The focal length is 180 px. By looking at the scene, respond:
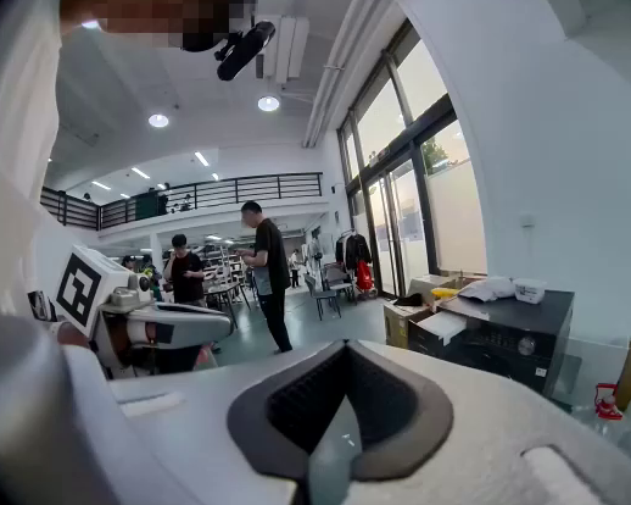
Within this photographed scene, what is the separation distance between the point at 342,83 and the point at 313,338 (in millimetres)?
4774

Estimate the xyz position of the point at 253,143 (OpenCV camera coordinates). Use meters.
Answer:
(-1.878, -3.167, 4.959)

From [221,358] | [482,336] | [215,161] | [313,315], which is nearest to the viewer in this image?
[482,336]

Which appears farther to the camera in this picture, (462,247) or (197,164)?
(197,164)

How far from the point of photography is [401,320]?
5.293 feet

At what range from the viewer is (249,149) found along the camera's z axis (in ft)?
16.803

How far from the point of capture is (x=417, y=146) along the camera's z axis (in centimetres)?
204.6

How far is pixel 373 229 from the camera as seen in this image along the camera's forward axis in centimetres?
357.9

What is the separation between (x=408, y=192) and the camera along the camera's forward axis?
2.415 meters

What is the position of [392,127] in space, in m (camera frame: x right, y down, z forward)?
(1.178, -2.018, 2.455)

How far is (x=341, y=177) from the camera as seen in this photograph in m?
4.553

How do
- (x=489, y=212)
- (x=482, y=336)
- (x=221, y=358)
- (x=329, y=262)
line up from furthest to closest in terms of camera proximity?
(x=329, y=262) > (x=221, y=358) > (x=489, y=212) > (x=482, y=336)

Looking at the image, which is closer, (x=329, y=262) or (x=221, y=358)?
(x=221, y=358)

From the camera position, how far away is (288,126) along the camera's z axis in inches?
195.82

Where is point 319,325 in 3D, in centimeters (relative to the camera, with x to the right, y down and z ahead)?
(4.9, 116.1, 286.4)

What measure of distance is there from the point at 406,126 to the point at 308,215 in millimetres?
3996

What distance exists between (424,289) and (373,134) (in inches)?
117.03

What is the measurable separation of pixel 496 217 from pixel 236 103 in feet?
20.277

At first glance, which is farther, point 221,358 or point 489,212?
point 221,358

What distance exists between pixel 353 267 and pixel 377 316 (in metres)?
1.139

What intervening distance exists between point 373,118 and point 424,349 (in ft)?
12.421

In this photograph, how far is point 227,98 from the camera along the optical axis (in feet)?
13.455

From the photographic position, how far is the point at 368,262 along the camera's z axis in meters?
3.611
